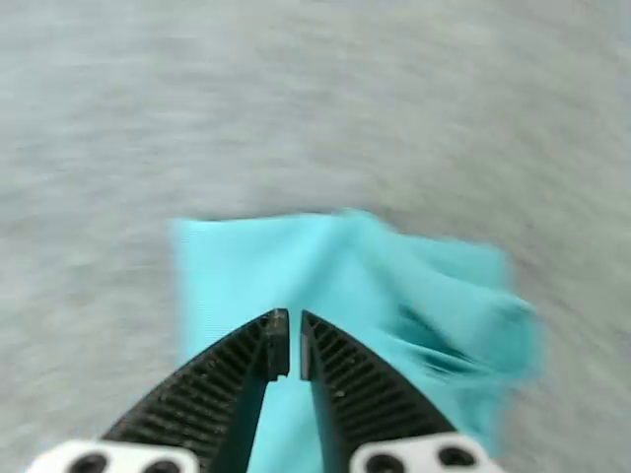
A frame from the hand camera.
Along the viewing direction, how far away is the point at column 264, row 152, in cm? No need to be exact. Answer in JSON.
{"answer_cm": 23}
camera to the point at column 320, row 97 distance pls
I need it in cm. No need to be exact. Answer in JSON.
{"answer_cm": 23}
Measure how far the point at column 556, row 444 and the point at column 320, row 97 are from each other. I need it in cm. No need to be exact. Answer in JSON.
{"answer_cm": 23}
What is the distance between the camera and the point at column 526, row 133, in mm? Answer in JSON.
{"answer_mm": 240}
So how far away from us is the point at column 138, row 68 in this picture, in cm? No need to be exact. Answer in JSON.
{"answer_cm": 22}
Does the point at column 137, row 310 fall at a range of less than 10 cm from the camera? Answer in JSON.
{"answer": false}
